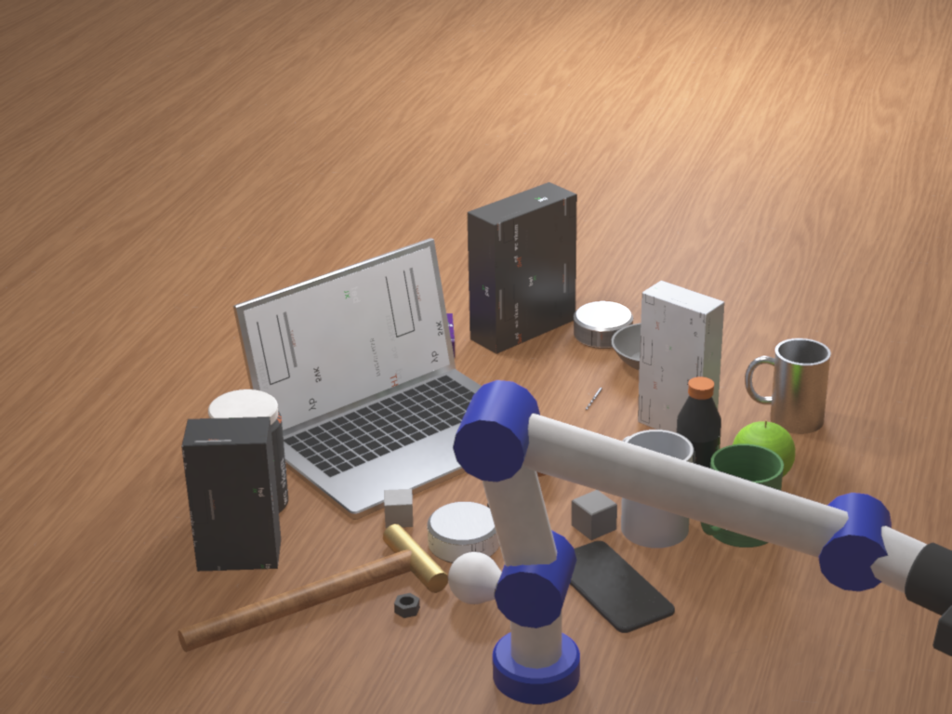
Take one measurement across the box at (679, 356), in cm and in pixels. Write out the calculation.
Physical size ≈ 10.6 cm
Edge pixels: (639, 355), (720, 358)
Size in the image = √((720 - 639)² + (358 - 355)²) = 81 px
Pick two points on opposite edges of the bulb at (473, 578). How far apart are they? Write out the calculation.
Physical size ≈ 5.6 cm
Edge pixels: (467, 603), (479, 554)
Size in the image = √((479 - 467)² + (603 - 554)²) = 50 px
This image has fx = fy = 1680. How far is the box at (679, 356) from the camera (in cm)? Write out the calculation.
Depth = focal length · physical size / size in the image = 1680 · 10.6 / 81 = 219.9 cm
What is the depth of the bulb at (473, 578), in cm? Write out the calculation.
Depth = focal length · physical size / size in the image = 1680 · 5.6 / 50 = 188.2 cm
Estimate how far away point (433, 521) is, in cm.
196.0
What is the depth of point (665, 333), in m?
2.116
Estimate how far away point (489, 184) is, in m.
2.894
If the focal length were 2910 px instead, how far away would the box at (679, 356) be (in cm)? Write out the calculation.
Depth = focal length · physical size / size in the image = 2910 · 10.6 / 81 = 380.8 cm
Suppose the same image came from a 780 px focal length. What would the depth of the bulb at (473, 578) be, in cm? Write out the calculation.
Depth = focal length · physical size / size in the image = 780 · 5.6 / 50 = 87.4 cm
